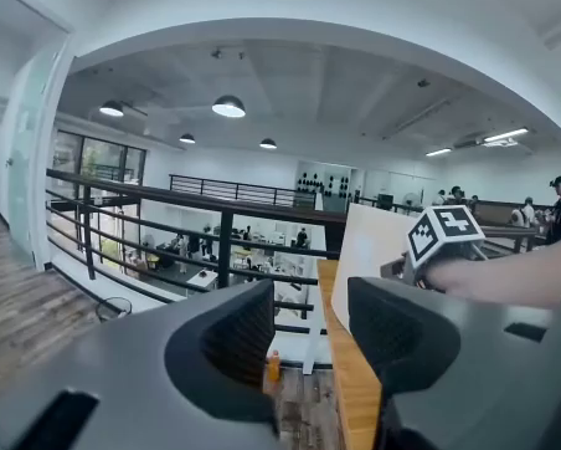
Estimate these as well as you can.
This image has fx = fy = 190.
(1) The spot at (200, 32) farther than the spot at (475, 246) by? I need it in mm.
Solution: 701 mm
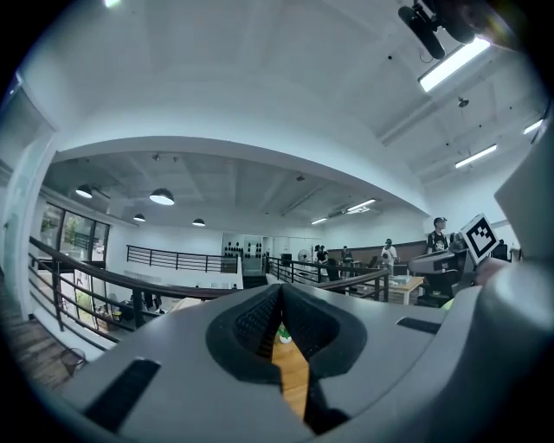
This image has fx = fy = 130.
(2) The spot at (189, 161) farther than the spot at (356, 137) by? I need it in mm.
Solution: 1258 mm
